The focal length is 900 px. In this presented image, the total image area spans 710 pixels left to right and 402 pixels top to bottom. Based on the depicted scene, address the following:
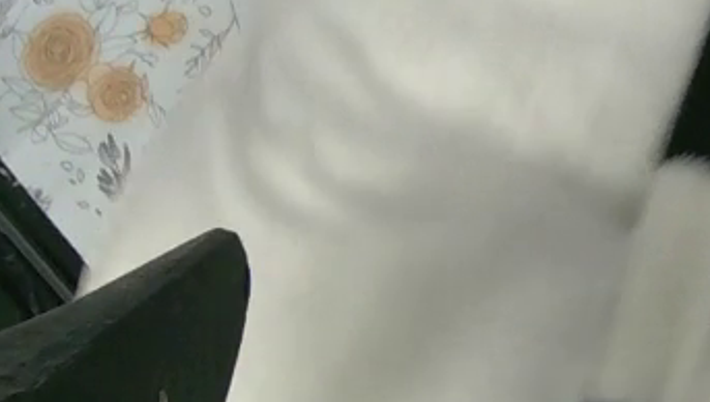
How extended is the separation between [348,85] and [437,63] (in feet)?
0.093

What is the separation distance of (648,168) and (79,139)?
0.958 ft

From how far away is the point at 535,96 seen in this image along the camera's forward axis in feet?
0.844

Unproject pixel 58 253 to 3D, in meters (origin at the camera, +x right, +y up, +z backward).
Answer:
(-0.133, -0.023, -0.440)

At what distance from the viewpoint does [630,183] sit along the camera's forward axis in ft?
0.819

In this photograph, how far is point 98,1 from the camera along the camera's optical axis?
0.462 meters

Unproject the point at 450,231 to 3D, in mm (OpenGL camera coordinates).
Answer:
(28, -9, -261)

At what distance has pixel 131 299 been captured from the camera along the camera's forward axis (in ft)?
0.378

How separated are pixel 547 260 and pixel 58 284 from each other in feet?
0.864

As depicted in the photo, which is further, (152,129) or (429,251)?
(152,129)

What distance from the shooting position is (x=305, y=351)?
27.2 cm

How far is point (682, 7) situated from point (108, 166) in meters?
0.284

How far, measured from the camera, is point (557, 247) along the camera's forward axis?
9.98 inches

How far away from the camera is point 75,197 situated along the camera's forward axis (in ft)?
1.453

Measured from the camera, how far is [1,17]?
1.563 feet

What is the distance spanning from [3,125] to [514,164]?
29.8 cm

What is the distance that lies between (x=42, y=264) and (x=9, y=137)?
0.216ft

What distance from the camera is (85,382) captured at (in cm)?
10.1

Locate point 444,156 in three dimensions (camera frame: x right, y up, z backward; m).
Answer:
(0.027, 0.013, -0.262)
